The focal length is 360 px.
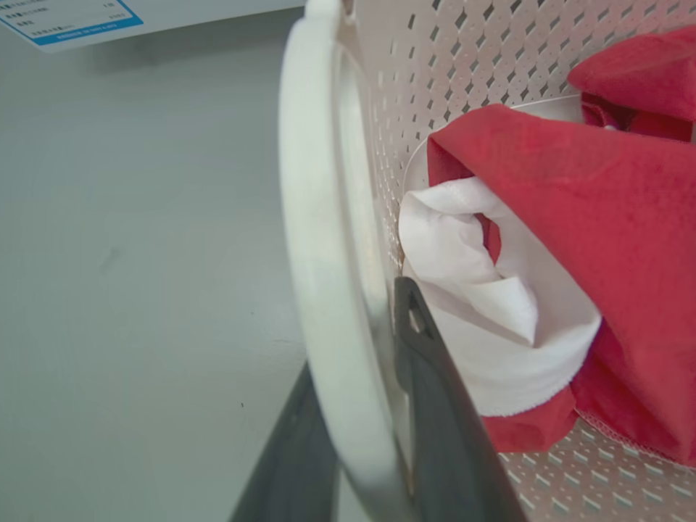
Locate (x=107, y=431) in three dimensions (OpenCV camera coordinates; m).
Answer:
(-0.157, 0.111, 0.232)

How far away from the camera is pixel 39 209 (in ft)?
0.845

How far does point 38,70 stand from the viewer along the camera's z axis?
26.7 centimetres

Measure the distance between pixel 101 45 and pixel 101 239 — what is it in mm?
140

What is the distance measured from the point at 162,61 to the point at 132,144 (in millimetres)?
63

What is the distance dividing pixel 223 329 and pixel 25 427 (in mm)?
156

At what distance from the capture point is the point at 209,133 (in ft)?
0.826

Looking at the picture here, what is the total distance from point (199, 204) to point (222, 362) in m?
0.106

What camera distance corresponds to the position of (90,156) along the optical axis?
0.845 feet

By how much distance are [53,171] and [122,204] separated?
6.0 centimetres

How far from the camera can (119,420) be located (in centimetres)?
23.2

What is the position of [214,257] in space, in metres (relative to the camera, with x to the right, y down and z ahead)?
(-0.088, -0.002, 0.242)

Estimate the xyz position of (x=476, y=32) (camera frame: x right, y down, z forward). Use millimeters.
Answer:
(55, -99, 150)

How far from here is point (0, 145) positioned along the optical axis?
0.872 ft

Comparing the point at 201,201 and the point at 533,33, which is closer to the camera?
the point at 533,33

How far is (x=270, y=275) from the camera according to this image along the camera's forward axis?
0.237 metres

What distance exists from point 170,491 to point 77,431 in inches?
2.94

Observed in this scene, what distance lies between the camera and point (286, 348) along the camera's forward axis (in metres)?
0.230

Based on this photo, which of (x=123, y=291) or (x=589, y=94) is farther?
(x=123, y=291)

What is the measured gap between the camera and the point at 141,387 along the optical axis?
23.3 centimetres

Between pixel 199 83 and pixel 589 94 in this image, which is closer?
pixel 589 94
